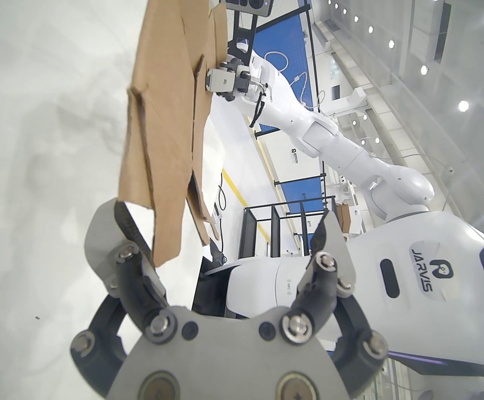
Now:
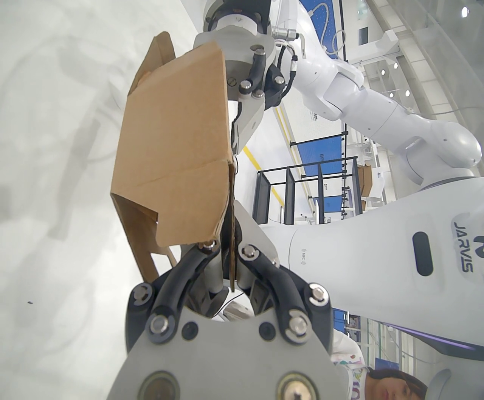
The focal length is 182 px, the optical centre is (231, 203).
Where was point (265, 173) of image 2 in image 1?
[252, 210]
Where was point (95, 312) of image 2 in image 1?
hidden
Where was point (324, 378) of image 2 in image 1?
on the gripper
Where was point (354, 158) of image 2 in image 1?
[333, 197]
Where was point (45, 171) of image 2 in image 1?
[68, 198]
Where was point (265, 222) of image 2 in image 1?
[252, 256]
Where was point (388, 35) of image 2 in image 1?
[357, 92]
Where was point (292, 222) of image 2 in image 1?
[277, 256]
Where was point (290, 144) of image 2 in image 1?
[274, 183]
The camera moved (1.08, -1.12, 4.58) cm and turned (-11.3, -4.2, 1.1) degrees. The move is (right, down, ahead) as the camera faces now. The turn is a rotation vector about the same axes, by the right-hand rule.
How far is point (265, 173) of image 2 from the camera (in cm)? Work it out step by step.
Match in image 1: (252, 210)
Lens distortion: small
Without the rotation = (252, 210) rotated by (11.3, 4.2, -1.1) degrees = (266, 173)
Disparity in x = 266 - 265 = 1 px, too small to triangulate
Estimated depth: about 244.9 cm
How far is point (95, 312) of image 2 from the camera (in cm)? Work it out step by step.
Match in image 1: hidden, so can't triangulate
Estimated depth: about 21.3 cm
